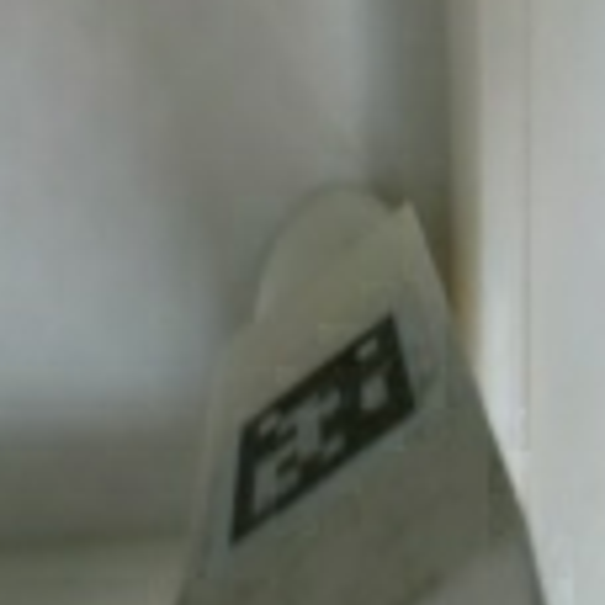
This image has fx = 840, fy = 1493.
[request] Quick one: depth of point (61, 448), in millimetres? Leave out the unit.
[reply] 151
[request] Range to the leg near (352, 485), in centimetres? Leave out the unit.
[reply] 7.4
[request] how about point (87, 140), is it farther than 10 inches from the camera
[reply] no
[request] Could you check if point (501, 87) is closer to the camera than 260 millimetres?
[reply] yes
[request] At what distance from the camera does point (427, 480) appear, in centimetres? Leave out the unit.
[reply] 6.9
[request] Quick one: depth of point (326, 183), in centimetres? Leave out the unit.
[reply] 14.4
